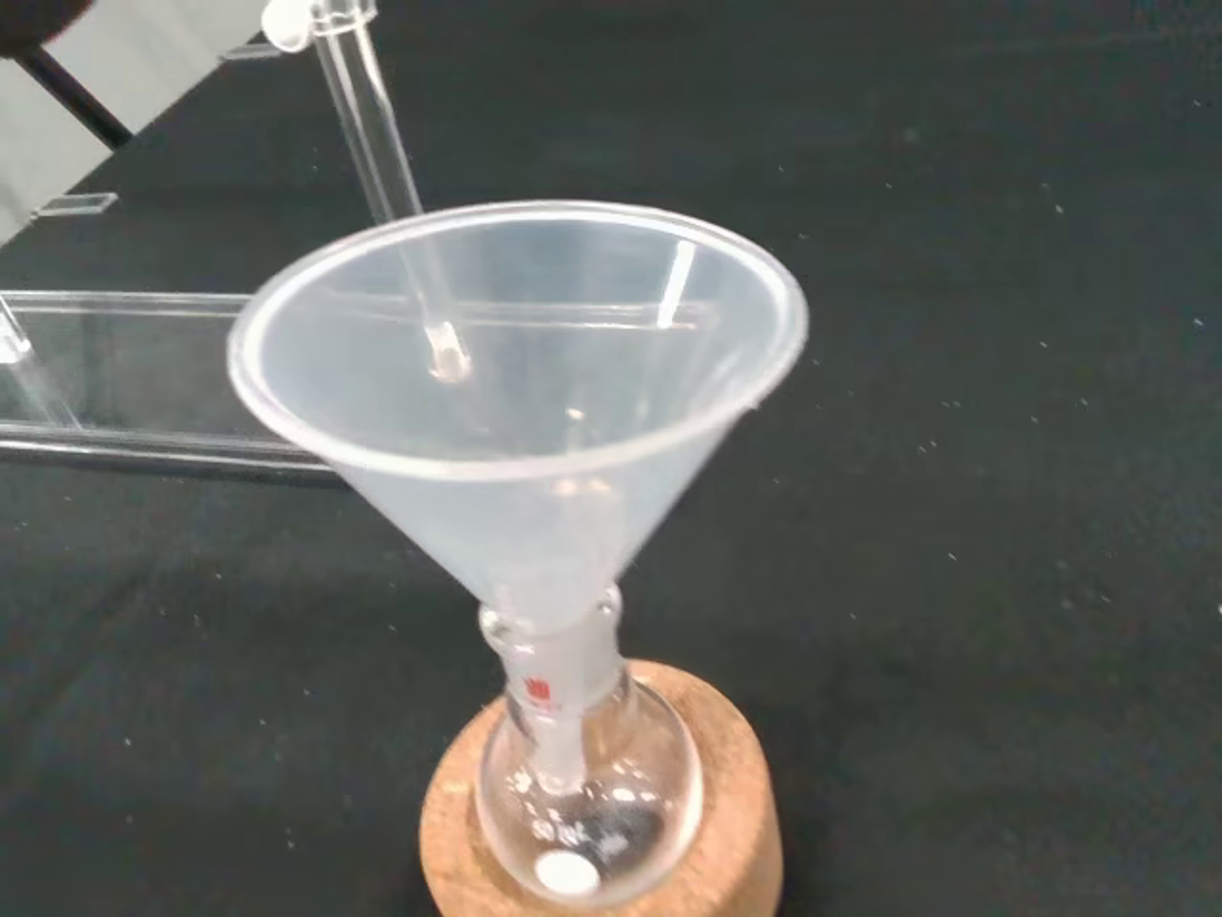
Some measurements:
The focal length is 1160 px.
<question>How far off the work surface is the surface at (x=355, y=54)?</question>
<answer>Relative to the work surface, the height of the surface at (x=355, y=54) is 5.2 in.</answer>
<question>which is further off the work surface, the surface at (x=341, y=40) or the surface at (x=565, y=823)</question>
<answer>The one that's higher is the surface at (x=341, y=40).</answer>
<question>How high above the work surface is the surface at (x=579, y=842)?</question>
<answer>Relative to the work surface, the height of the surface at (x=579, y=842) is 1.7 in.</answer>
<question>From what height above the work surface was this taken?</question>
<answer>The camera is 9.8 in above the work surface.</answer>
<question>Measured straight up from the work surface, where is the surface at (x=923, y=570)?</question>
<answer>Measured up from the work surface, the surface at (x=923, y=570) is at 0.0 in.</answer>
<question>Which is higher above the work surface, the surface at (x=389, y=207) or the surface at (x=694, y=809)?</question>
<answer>The one that's higher is the surface at (x=389, y=207).</answer>
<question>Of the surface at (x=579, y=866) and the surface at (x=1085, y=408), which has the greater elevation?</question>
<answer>Of the surface at (x=579, y=866) and the surface at (x=1085, y=408), the surface at (x=579, y=866) is higher.</answer>
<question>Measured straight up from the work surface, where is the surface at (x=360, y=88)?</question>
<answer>Measured up from the work surface, the surface at (x=360, y=88) is at 4.8 in.</answer>
